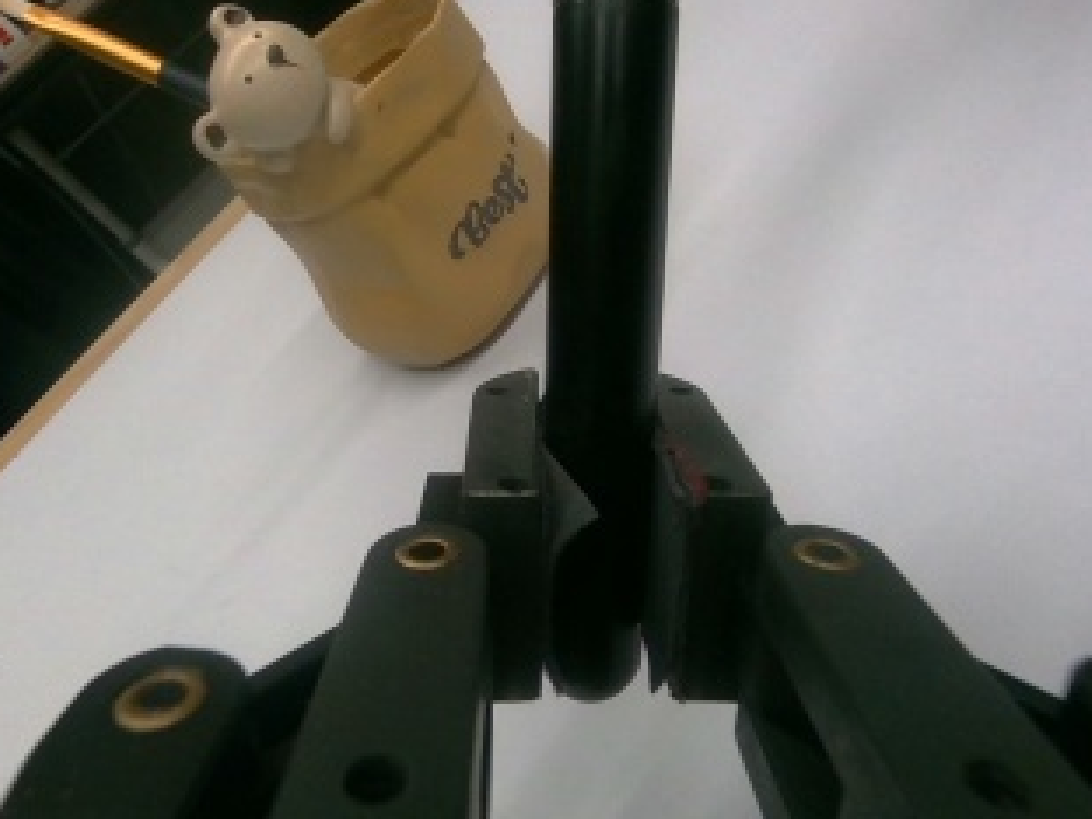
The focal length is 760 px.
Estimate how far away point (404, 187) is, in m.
0.189
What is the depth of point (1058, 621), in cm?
11.4
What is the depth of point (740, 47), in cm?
25.3
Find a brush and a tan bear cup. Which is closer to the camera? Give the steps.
Brush: pixel (614, 243), depth ~ 8.3 cm
Tan bear cup: pixel (421, 208), depth ~ 19.4 cm
Compare the depths: 8.3 < 19.4
Closer: brush
